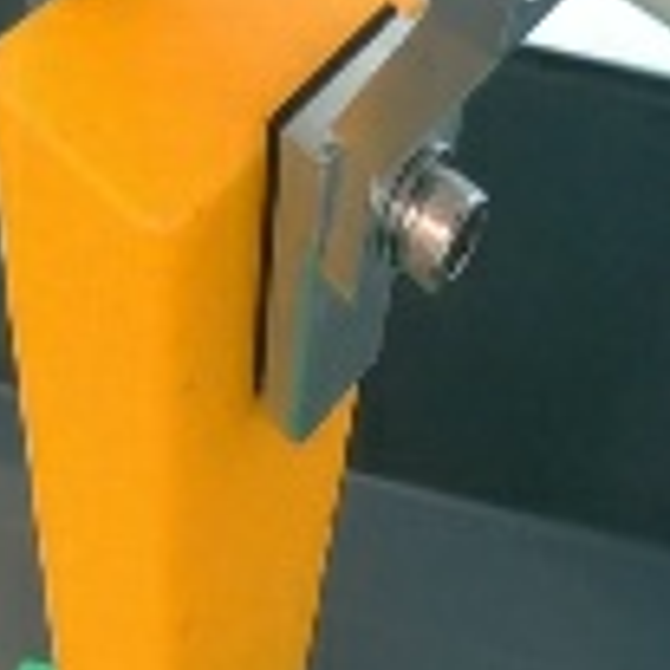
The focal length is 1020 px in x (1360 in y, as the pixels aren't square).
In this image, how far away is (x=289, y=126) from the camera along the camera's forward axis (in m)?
0.114

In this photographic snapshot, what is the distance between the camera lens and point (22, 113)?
111 millimetres

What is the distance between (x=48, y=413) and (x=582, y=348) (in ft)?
1.020

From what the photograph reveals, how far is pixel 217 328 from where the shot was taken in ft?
0.400

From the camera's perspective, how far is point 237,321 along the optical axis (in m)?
0.125

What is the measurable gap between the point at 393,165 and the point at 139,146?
0.090 ft

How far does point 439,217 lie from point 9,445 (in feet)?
1.181

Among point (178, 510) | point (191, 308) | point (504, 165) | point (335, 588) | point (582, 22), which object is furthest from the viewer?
point (582, 22)

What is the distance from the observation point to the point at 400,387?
0.440 metres

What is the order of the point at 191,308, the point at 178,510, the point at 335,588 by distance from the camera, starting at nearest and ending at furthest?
the point at 191,308 < the point at 178,510 < the point at 335,588

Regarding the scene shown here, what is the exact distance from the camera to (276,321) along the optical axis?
0.412 feet

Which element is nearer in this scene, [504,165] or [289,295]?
[289,295]

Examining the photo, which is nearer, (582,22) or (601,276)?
(601,276)

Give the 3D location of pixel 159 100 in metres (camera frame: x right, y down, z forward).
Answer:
(-0.020, -0.020, 0.114)

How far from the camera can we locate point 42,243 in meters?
0.120

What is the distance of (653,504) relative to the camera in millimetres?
453

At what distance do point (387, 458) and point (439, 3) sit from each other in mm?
352

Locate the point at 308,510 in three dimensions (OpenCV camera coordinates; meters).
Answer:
(-0.005, 0.022, 0.174)

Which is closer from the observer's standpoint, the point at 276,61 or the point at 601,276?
the point at 276,61

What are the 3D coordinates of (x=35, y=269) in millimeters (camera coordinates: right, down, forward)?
(-37, -6, 123)

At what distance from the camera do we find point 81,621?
0.546 feet

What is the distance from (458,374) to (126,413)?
318 mm

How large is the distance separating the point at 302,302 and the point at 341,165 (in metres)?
0.014
